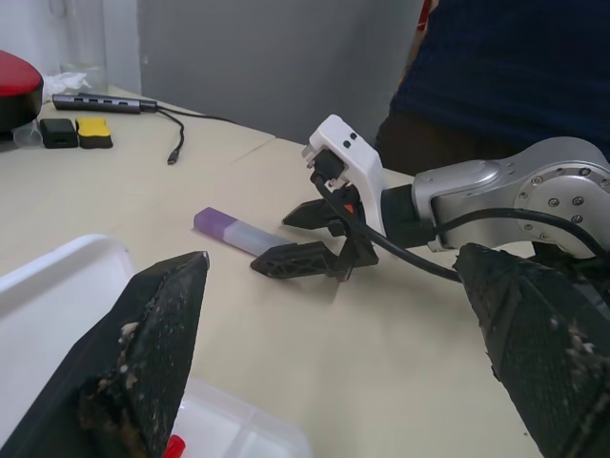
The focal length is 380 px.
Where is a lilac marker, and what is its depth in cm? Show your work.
Pixel: (211, 221)
Opposite edges: (236, 246), (245, 223)
Size in pixels = √((245 − 236)² + (246 − 223)²) = 25 px
True size ≈ 2.2 cm
Distance = focal length × true size ÷ size in pixels = 380 × 2.2 ÷ 25 = 33.4 cm
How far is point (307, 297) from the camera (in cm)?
29.6
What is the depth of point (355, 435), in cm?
20.7
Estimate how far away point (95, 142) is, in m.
0.461
